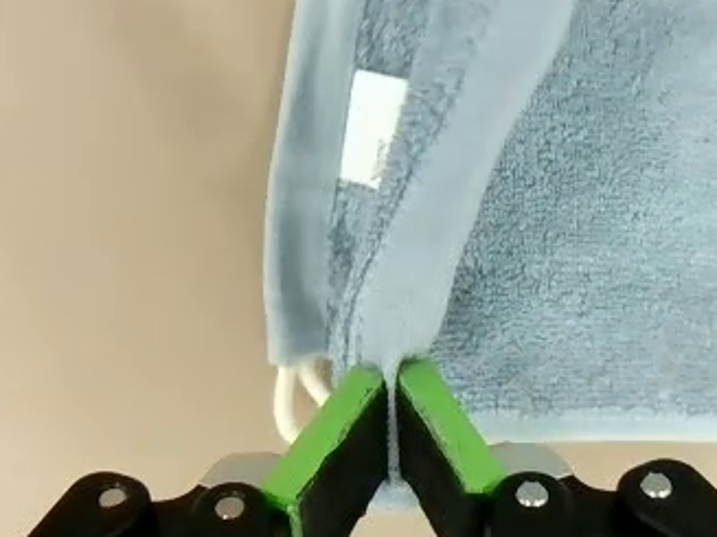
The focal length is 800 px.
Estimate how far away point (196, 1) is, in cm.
21.0
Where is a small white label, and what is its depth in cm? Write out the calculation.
Position in the image: (367, 132)
Endpoints: (358, 184), (382, 74)
Apparent size = √((382 - 358)² + (184 - 74)²) = 113 px
Actual size ≈ 3.0 cm
Depth = focal length × actual size / apparent size = 800 × 3.0 / 113 = 21.2 cm
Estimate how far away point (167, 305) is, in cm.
23.1
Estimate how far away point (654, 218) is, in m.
0.214
